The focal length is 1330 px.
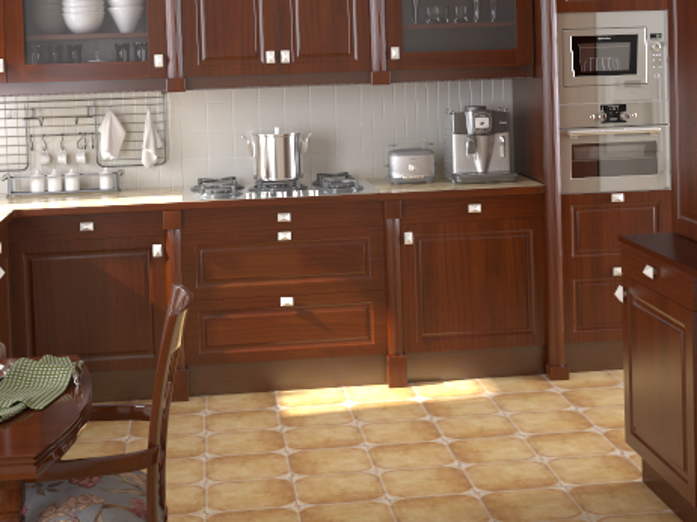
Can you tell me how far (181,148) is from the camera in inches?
235

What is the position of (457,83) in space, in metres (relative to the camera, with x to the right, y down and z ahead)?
(0.50, -0.81, 6.06)

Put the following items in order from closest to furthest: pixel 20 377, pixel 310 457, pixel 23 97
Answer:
pixel 20 377
pixel 310 457
pixel 23 97

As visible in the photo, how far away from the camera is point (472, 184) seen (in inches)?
223

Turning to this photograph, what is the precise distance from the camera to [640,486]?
432 centimetres

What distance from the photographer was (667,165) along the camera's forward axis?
564cm

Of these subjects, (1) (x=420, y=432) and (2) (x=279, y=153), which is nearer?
(1) (x=420, y=432)

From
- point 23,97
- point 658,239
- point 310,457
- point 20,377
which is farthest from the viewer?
point 23,97

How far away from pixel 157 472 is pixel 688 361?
1.70 m

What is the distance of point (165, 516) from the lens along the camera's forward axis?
2.73 m

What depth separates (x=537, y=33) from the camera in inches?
219

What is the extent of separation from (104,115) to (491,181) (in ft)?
5.66

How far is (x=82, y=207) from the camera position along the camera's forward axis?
17.6 feet

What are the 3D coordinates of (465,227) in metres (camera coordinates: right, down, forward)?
(0.49, -0.14, 5.58)

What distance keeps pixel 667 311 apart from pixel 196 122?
276 centimetres

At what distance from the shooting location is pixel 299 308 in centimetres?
557

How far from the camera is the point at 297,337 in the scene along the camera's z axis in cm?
558

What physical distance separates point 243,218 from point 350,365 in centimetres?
77

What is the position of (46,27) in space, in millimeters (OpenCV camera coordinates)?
(-1233, -948, 5385)

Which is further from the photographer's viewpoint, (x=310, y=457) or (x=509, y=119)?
(x=509, y=119)

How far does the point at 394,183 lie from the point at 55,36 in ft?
5.10

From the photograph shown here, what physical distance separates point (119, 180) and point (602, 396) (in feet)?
7.53

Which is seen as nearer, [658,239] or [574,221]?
[658,239]
